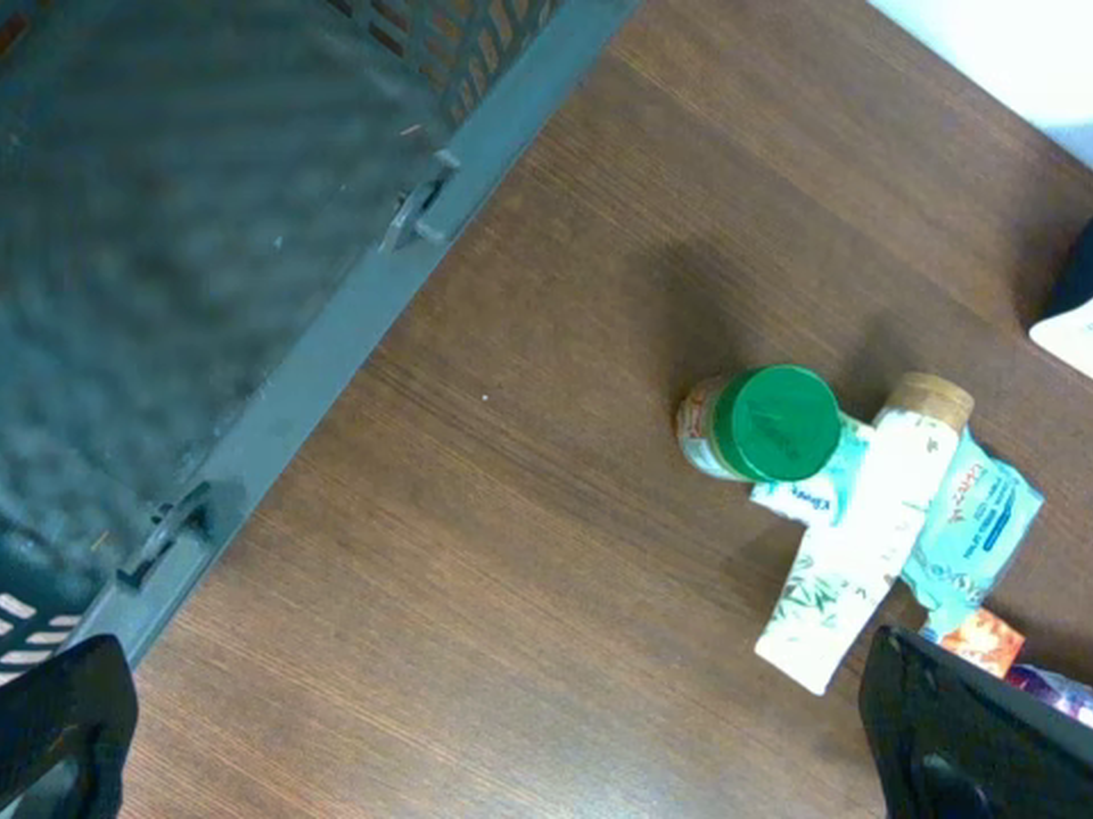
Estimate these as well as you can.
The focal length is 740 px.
Input: Which way should a wrist camera swing, right or left, to re-center its view from the jar at (757, 417) to the teal plastic packet at (989, 501)?
Output: right
Input: If the robot turned its wrist camera as little as possible so that the jar at (757, 417) just slipped out of view, would it turn right or left?
Output: left
